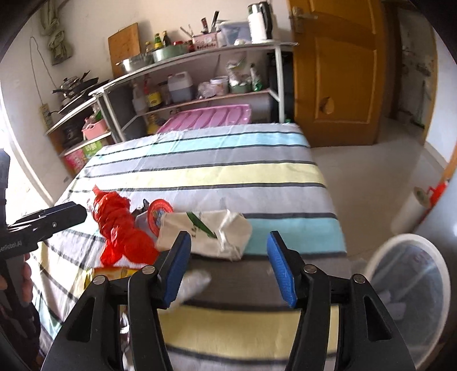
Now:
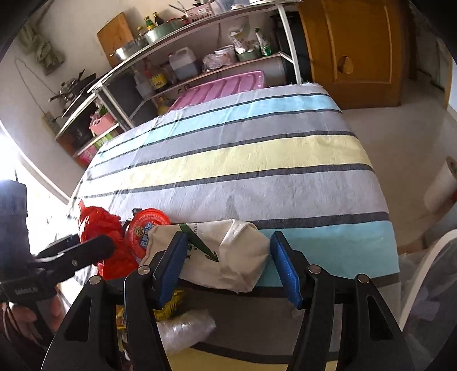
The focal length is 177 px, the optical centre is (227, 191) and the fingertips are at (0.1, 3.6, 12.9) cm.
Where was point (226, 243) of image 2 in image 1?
[224, 226]
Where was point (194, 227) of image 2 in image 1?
[198, 214]
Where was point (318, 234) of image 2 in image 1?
[284, 224]
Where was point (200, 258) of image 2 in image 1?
[202, 236]
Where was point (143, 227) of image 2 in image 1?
[157, 211]
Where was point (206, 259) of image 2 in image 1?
[207, 237]
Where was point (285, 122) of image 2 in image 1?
[265, 152]
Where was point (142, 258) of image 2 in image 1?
[157, 236]
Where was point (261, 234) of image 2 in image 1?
[247, 221]
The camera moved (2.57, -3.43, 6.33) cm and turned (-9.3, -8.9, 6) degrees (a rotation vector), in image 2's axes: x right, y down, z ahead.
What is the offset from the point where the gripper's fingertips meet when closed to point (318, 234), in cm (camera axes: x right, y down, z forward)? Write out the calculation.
Match in image 1: (284, 224)
Lens distortion: too large to triangulate
Depth by eye ~ 11.5 cm
Right of the camera ~ 6.7 cm
Down from the camera ~ 3.2 cm
From the fingertips = (right, down, depth) - fingertips = (6.7, 3.2, 11.5) - (0.1, 3.6, 12.9) = (6.6, -0.4, -1.4) cm
Between the fingers? no
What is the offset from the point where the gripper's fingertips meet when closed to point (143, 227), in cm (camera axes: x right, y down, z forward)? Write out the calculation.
Match in image 1: (157, 211)
Lens distortion: too large to triangulate
Depth by eye ~ 13.7 cm
Right of the camera ~ -7.2 cm
Down from the camera ~ 3.0 cm
From the fingertips = (right, down, depth) - fingertips = (-7.2, 3.0, 13.7) - (0.1, 3.6, 12.9) = (-7.3, -0.6, 0.8) cm
Between the fingers? no
